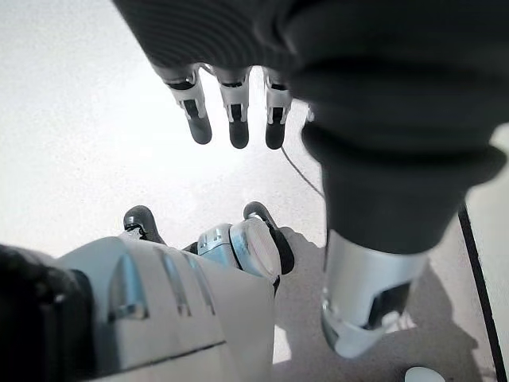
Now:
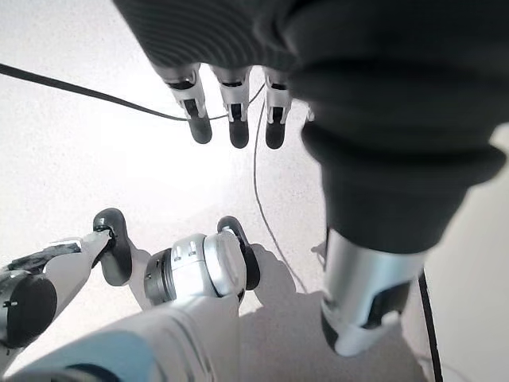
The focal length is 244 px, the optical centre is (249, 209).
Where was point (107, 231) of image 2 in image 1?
[137, 230]
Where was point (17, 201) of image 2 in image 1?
[50, 210]
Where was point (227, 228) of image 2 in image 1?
[253, 214]
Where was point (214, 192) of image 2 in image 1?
[236, 179]
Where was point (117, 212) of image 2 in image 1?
[145, 209]
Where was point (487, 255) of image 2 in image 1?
out of view
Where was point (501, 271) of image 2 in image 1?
out of view
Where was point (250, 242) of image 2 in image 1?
[278, 226]
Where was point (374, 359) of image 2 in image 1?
[423, 333]
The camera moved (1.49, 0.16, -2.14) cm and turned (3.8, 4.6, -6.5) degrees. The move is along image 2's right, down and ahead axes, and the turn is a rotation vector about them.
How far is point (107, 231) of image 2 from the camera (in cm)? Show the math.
In image 1: (137, 230)
Lens distortion: small
With the camera's turn undone = (137, 230) rotated by (-3.8, -4.6, 6.5) degrees = (109, 233)
Disparity in x = 109 - 107 = 2 px, too small to triangulate
Depth ≈ 59.4 cm
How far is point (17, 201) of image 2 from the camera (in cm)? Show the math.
In image 1: (50, 210)
Lens distortion: too large to triangulate
Depth ≈ 65.8 cm
